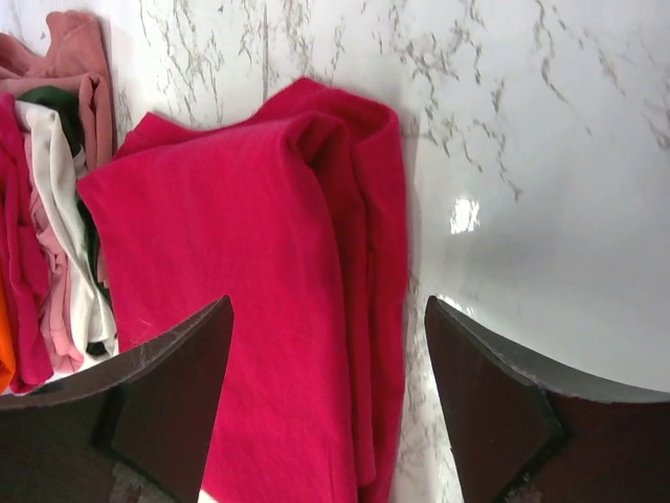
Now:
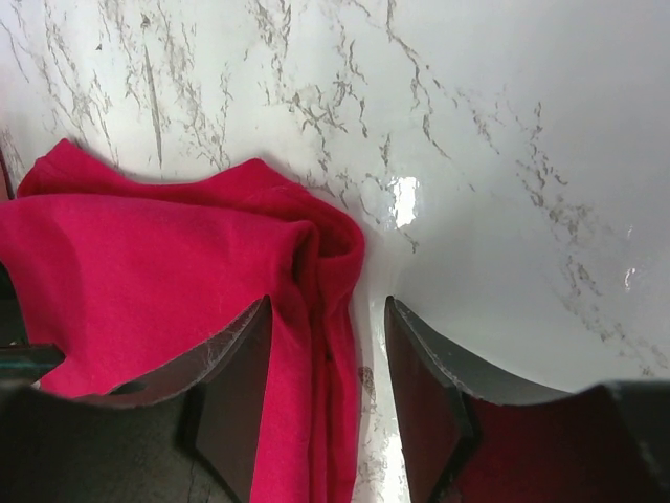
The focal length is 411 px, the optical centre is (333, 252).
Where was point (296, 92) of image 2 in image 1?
[410, 41]
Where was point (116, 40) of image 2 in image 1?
[238, 1]
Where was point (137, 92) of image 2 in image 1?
[251, 49]
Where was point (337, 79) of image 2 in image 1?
[455, 26]
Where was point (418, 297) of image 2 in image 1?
[515, 247]
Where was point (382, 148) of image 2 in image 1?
[494, 93]
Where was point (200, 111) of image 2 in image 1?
[310, 64]
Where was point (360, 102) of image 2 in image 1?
[476, 48]
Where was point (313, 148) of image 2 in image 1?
[421, 96]
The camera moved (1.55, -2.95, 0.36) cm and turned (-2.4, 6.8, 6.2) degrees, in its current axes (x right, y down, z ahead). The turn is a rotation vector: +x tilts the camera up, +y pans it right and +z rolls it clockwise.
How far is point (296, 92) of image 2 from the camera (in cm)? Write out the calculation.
Match in image 1: (410, 41)
Lens distortion: small
With the camera's turn undone = (410, 41) rotated by (2.4, -6.8, -6.2) degrees = (337, 17)
Shift in y = 17 − 92 = -75 px
Pixels from centre = 17 − 252 = -235 px
Depth = (focal length × move down − pixels from centre × move ahead) / shift = (411 × (-2.95) − (-235) × 0.36) / (-75) = (-1212.45 − (-84.6)) / (-75) = -1127.85 / (-75) = 15.0 cm
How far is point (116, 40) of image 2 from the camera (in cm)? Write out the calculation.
Match in image 1: (238, 1)
Lens distortion: small
With the camera's turn undone = (238, 1) rotated by (2.4, -6.8, -6.2) degrees = (152, -19)
Shift in y = -19 − 40 = -59 px
Pixels from centre = -19 − 252 = -271 px
Depth = (focal length × move down − pixels from centre × move ahead) / shift = (411 × (-2.95) − (-271) × 0.36) / (-59) = (-1212.45 − (-97.56)) / (-59) = -1114.89 / (-59) = 18.9 cm
